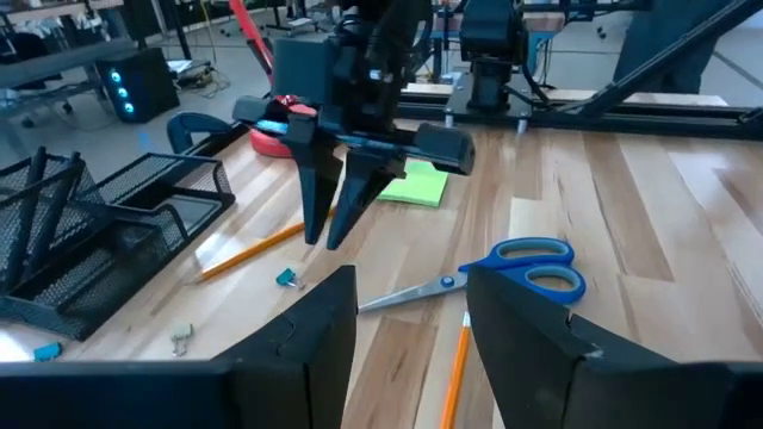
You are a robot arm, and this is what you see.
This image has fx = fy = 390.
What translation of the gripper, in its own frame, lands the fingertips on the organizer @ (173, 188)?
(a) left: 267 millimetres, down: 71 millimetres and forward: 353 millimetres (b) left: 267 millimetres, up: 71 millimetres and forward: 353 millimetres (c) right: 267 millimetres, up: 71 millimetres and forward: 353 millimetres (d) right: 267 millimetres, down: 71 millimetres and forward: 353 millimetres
(a)
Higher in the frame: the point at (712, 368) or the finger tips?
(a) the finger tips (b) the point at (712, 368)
(a)
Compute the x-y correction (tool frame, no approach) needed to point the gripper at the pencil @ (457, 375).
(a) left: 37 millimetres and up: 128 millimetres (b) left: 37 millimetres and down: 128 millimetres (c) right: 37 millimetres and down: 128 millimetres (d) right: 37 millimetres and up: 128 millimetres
(c)
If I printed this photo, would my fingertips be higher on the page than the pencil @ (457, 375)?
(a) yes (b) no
(a)
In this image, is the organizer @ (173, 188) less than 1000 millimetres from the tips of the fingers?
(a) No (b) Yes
(b)
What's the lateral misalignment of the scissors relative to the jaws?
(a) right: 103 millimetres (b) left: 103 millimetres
(a)
